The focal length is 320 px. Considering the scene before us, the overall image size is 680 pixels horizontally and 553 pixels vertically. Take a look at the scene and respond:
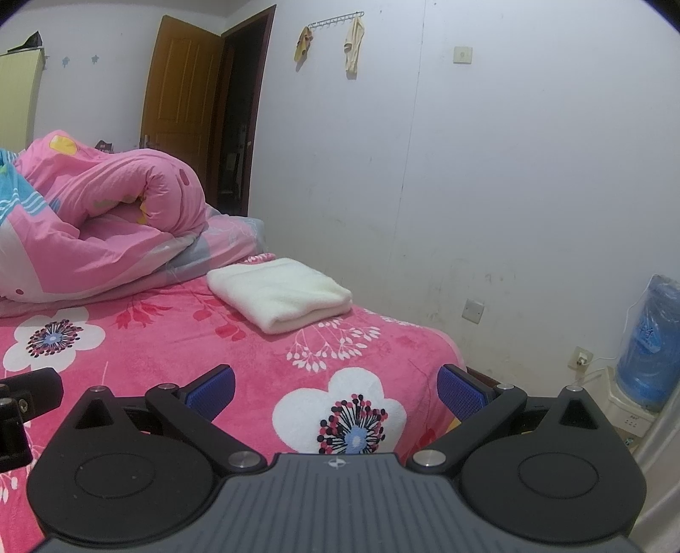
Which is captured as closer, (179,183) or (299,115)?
(179,183)

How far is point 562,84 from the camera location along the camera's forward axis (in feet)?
2.540

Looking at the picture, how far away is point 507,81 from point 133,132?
8.478 feet

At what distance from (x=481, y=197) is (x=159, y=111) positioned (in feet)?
7.481

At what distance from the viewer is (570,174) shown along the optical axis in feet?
2.874

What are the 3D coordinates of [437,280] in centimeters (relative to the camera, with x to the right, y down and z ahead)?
(44.4, -5.7, 135.5)

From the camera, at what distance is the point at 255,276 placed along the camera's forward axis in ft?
2.290

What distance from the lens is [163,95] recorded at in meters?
1.817

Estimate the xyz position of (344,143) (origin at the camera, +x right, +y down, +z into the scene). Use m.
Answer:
(0.035, -0.772, 1.517)

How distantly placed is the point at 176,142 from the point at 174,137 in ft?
0.170

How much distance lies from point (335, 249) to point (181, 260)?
106.4 centimetres

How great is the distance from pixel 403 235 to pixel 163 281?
3.454 feet

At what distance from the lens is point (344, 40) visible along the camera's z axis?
4.365 ft

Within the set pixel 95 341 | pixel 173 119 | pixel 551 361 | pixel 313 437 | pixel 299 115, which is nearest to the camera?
pixel 313 437

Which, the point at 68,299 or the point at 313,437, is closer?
the point at 313,437

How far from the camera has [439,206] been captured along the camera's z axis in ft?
4.171

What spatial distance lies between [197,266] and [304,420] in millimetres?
552

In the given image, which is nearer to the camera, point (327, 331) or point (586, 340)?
point (327, 331)

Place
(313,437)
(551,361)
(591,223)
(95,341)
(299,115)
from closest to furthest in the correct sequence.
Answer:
(313,437), (95,341), (591,223), (551,361), (299,115)

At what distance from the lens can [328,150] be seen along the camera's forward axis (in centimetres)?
159.8

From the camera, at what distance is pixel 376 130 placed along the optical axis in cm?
137.7

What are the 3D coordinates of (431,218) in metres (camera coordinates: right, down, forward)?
(0.408, -0.321, 1.310)

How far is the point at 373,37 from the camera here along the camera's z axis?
1217mm
